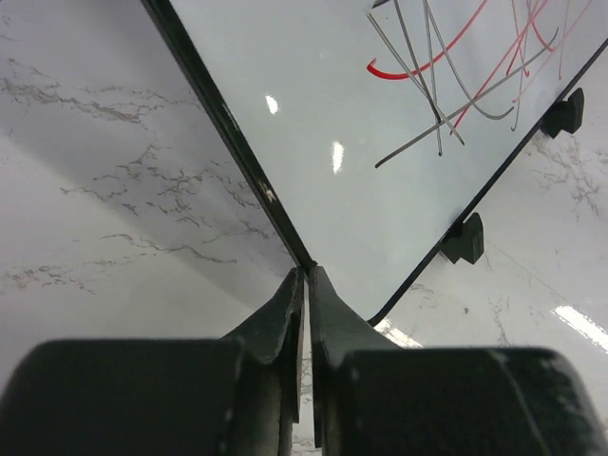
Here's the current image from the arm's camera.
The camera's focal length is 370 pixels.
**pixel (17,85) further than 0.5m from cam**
no

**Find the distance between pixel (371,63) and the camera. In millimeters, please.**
151mm

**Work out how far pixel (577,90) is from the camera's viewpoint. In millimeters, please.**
269mm

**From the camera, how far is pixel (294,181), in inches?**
5.4in

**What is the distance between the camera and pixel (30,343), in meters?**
0.175m

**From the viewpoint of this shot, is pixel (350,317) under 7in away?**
yes

